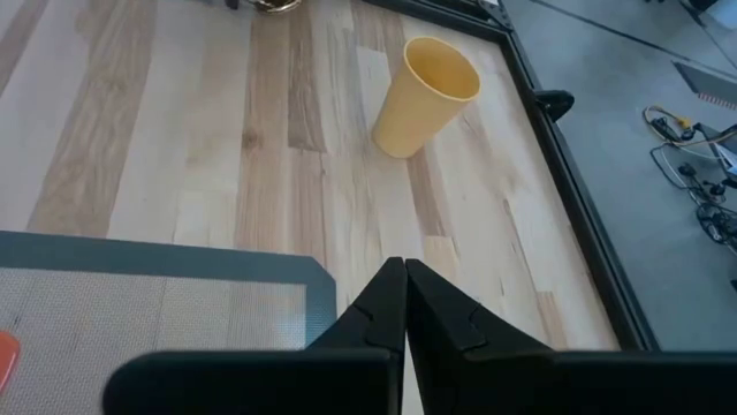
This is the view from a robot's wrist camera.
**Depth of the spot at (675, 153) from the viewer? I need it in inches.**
109.7 inches

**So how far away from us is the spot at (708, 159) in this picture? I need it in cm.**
287.2 centimetres

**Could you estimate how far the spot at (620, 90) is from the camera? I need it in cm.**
298.6 centimetres

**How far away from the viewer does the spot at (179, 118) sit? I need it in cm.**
33.6 centimetres

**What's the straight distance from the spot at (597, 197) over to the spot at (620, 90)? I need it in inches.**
56.2 inches

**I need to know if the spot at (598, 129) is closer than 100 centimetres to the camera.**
No

